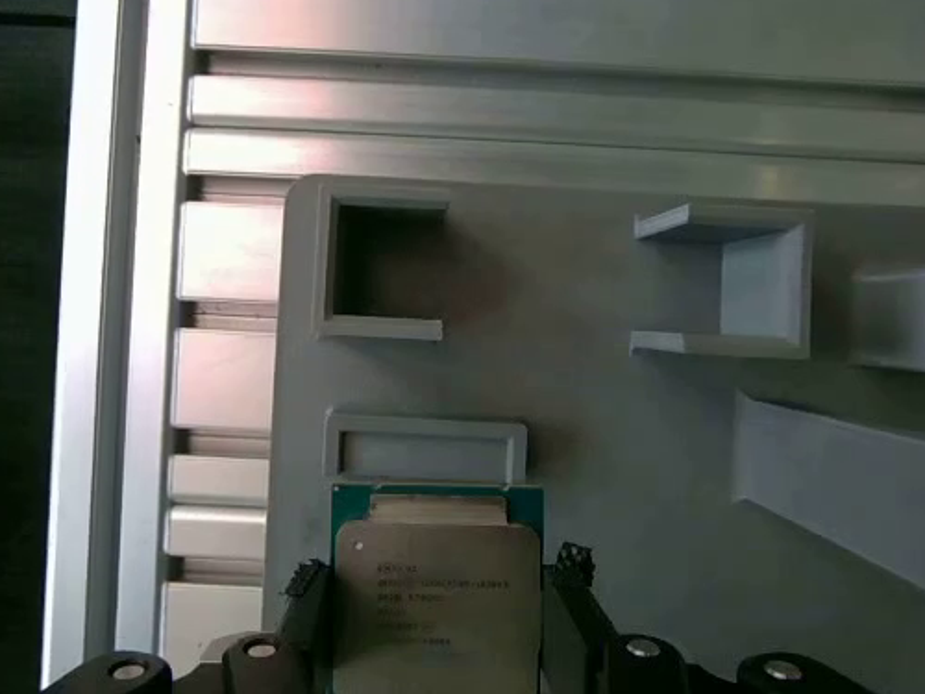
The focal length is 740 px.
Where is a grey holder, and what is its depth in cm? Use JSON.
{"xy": [759, 274], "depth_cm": 20.2}
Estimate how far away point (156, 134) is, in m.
0.231
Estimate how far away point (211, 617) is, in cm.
22.8
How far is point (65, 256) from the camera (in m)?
0.230
